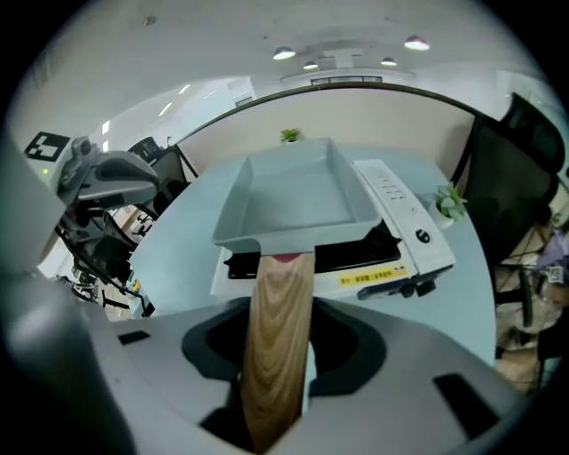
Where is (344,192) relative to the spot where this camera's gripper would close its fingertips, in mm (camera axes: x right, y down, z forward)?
(75, -95, 40)

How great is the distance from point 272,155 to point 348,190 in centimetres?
13.8

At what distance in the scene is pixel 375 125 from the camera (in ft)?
1.353

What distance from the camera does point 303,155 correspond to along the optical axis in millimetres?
197

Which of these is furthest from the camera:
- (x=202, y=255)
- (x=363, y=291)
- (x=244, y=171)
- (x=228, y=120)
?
(x=228, y=120)

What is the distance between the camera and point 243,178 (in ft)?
0.569

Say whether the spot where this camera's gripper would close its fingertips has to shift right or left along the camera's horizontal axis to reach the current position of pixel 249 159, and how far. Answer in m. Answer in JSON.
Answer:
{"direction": "left", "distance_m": 0.052}

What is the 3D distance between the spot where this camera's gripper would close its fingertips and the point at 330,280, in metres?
0.064

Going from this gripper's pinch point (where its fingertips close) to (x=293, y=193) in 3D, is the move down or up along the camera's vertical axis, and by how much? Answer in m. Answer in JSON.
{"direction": "up", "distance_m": 0.097}

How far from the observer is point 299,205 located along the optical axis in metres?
0.151

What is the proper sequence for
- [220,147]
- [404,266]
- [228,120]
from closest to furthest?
[404,266] → [228,120] → [220,147]

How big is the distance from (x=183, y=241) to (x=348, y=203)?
45.7 centimetres

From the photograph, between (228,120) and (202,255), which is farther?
(228,120)

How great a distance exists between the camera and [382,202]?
7.03 inches

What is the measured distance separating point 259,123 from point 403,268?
0.777 metres

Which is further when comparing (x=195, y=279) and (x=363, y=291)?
(x=195, y=279)

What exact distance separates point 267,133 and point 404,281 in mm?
771

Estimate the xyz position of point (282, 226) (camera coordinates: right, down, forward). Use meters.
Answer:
(-0.004, -0.002, 0.142)

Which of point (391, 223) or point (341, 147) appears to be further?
point (341, 147)

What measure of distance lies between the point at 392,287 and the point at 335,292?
0.064 meters

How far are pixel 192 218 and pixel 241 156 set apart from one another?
0.491 meters

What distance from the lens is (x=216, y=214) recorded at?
404mm

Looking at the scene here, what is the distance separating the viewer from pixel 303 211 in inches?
5.77

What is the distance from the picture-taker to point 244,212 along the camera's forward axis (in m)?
0.159

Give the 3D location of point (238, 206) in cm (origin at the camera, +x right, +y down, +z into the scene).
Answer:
(-5.6, -2.6, 15.4)

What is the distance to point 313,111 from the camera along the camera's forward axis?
1.504 ft

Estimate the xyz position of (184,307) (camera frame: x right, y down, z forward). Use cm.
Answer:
(-22.0, 17.3, 22.6)
